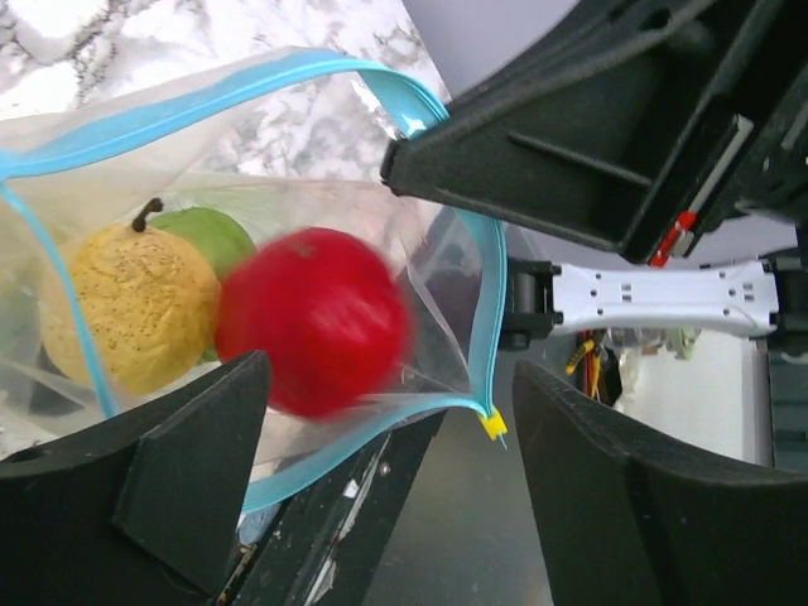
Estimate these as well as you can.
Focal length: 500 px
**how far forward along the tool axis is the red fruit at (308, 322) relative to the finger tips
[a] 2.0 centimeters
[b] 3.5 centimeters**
b

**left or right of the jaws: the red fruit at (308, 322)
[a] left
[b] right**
a

